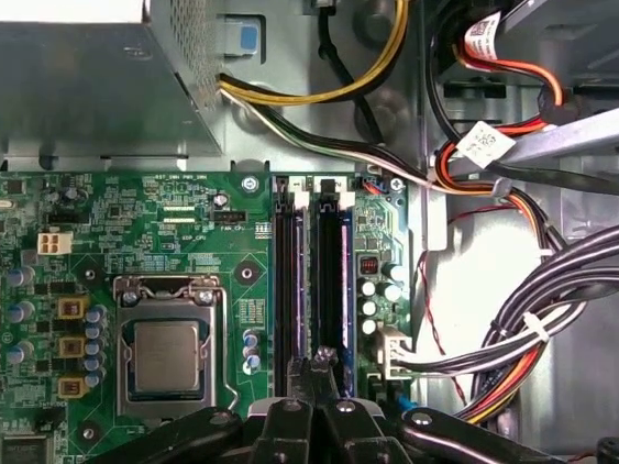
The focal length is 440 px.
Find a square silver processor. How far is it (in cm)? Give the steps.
Pixel: (166, 348)
Edges: (165, 322), (167, 392)
Apparent span = √((167 - 165)² + (392 - 322)²) = 70 px
Actual span ≈ 3.2 cm
Depth = focal length · actual span / apparent span = 440 · 3.2 / 70 = 20.1 cm
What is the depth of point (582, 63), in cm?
19.6
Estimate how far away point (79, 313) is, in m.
0.201
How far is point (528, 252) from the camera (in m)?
0.236
